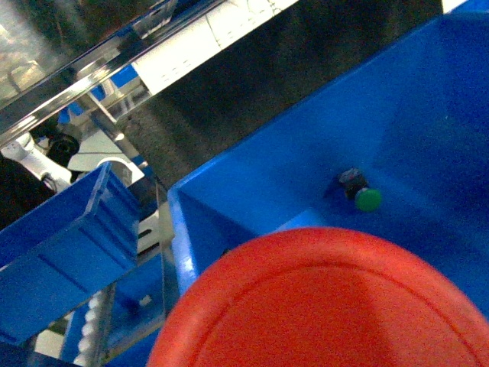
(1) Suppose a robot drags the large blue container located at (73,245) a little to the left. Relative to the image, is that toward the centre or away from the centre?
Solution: away from the centre
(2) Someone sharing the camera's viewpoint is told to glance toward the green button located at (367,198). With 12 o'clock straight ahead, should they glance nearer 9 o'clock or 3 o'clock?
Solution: 3 o'clock
